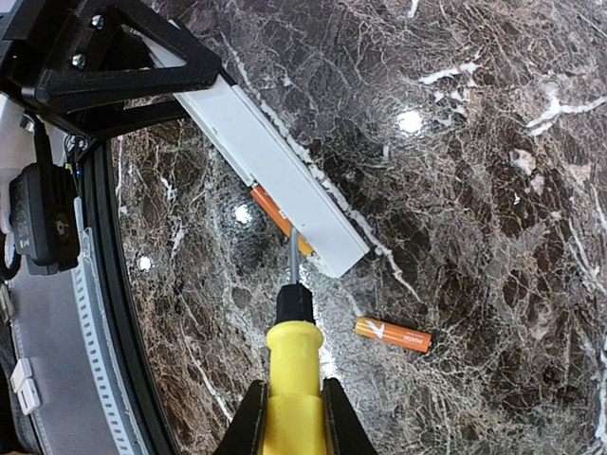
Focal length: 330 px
In this image, the depth of the spot at [247, 77] is roughly 24.1 cm.
The z-distance from the camera to the spot at [271, 366] is 9.3 cm.
Weighing the spot at [255, 263] against the spot at [158, 172] for camera distance, the nearer is the spot at [255, 263].
Checking the spot at [334, 15] against the spot at [561, 114], the farther from the camera turns out to be the spot at [334, 15].
The z-distance from the camera to the spot at [306, 204] is 14.4 cm.
